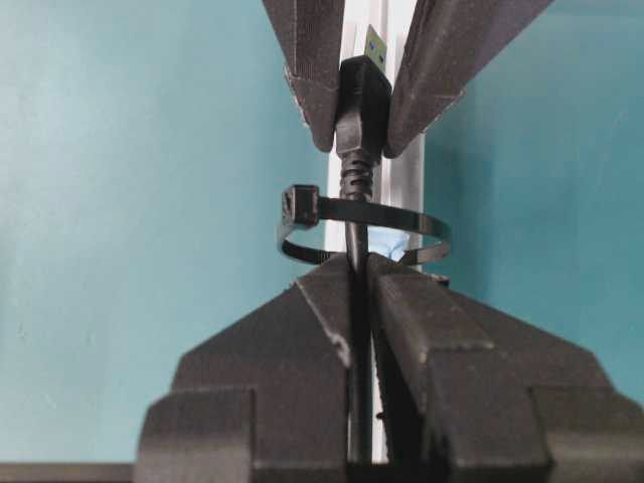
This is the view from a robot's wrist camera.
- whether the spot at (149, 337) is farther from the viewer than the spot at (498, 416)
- yes
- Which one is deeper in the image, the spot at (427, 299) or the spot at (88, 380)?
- the spot at (88, 380)
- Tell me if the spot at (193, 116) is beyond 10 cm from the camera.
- yes
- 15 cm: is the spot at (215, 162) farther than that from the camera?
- yes
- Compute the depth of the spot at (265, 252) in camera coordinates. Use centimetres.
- 22.8 cm
